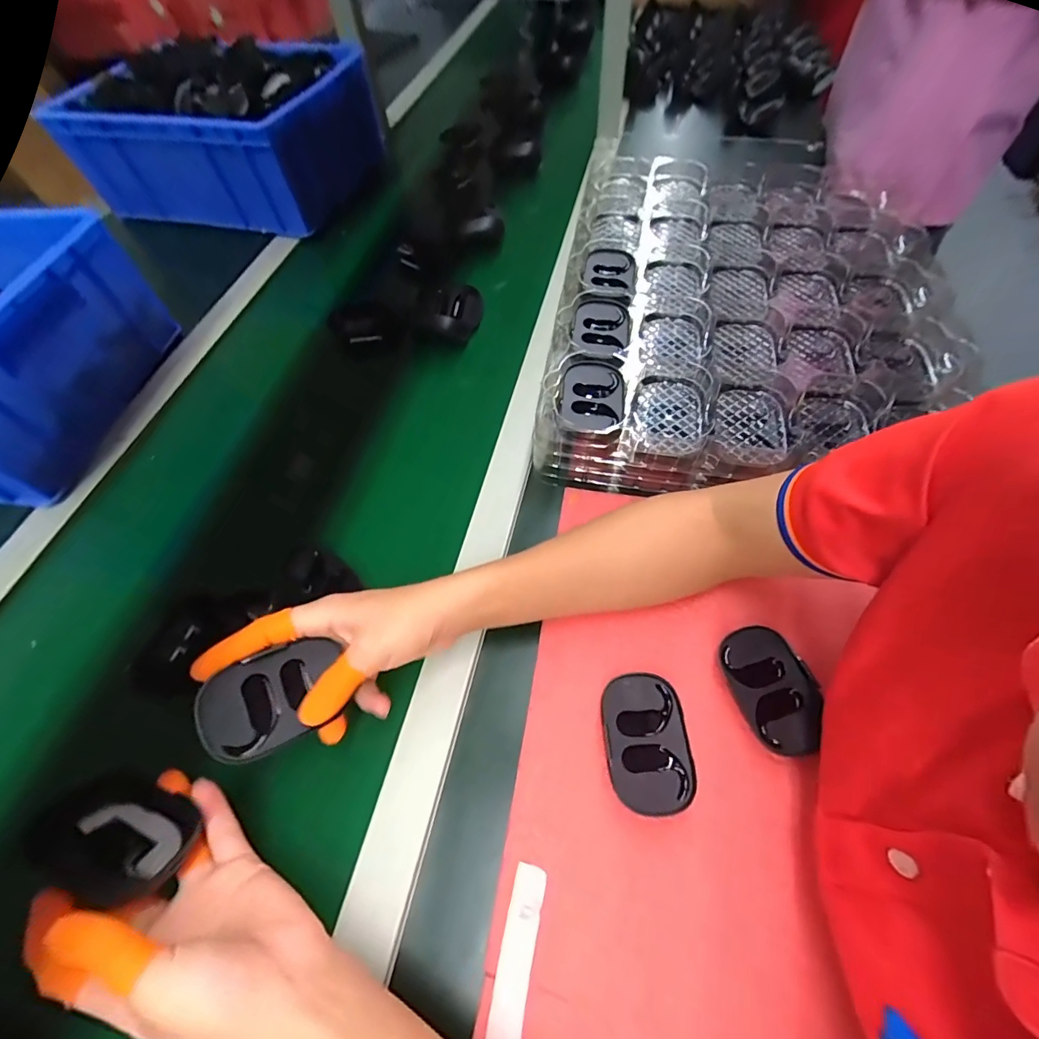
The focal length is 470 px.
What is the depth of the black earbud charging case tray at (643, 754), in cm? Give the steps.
Endpoints: (632, 673), (661, 817)
True span ≈ 10.4 cm
Apparent span = √((661 - 632)² + (817 - 673)²) = 147 px
Depth = focal length × true span / apparent span = 470 × 10.4 / 147 = 33.3 cm
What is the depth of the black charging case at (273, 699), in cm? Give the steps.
Endpoints: (193, 716), (342, 652)
True span ≈ 10.6 cm
Apparent span = √((342 - 193)² + (716 - 652)²) = 162 px
Depth = focal length × true span / apparent span = 470 × 10.6 / 162 = 30.8 cm
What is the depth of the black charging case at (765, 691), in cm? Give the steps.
Endpoints: (740, 629), (812, 755)
True span ≈ 10.8 cm
Apparent span = √((812 - 740)² + (755 - 629)²) = 145 px
Depth = focal length × true span / apparent span = 470 × 10.8 / 145 = 35.0 cm
